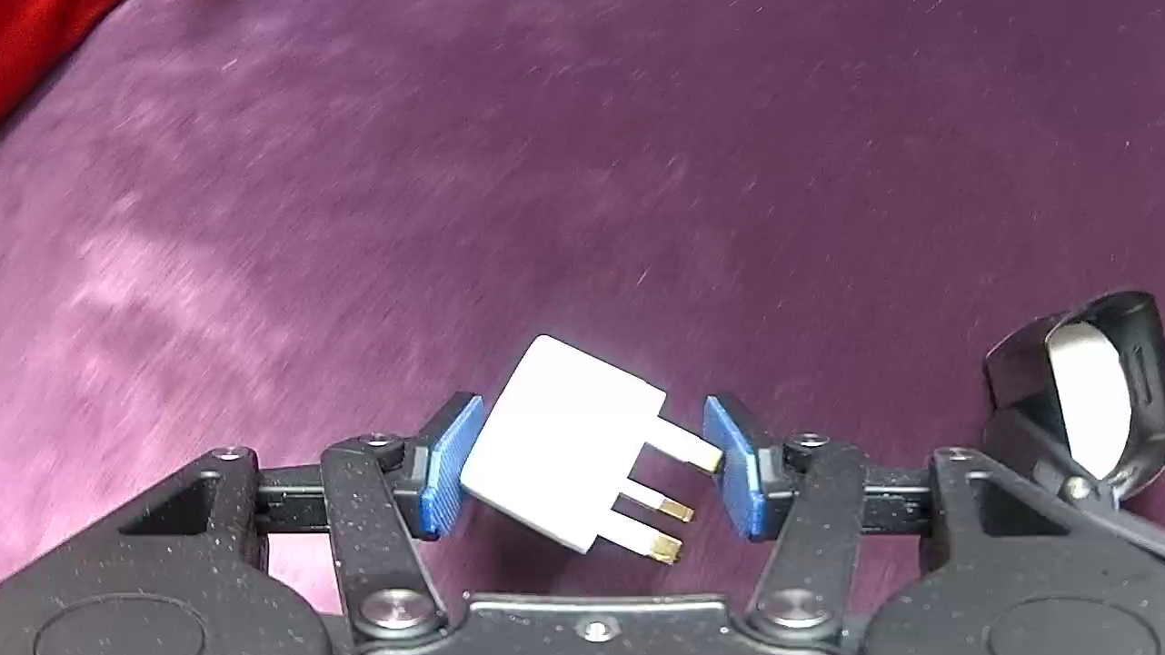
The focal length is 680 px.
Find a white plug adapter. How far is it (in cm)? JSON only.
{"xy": [555, 451], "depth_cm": 12.2}
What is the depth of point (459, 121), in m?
0.198
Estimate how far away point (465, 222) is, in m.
0.188
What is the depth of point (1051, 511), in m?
0.072
